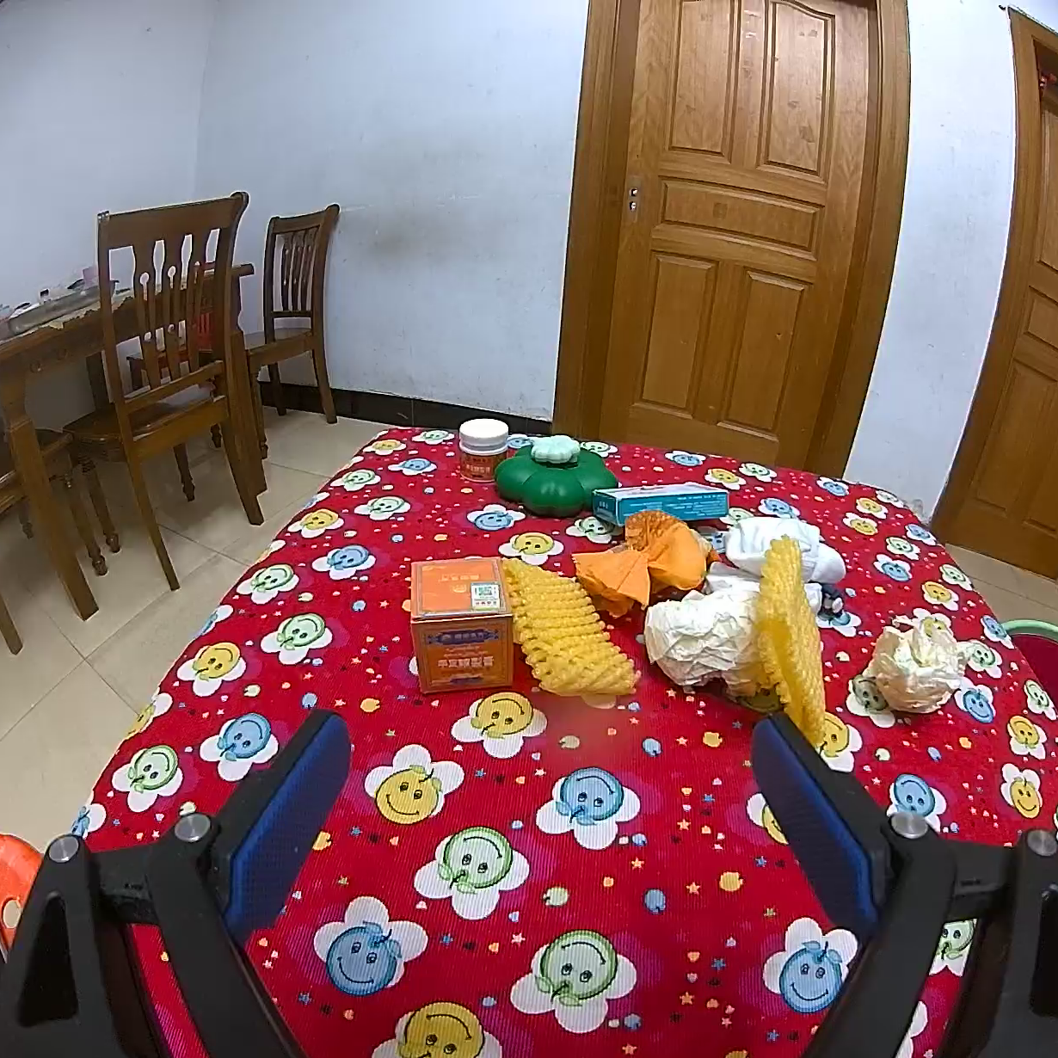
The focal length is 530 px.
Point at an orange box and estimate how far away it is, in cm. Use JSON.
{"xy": [462, 611], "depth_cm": 22.1}
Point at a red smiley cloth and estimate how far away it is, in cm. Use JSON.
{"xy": [562, 902], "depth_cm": 16.3}
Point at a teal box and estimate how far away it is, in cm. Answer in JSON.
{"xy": [686, 502], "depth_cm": 36.1}
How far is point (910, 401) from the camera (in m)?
1.265
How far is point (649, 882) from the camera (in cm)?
17.0
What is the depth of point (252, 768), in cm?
19.5
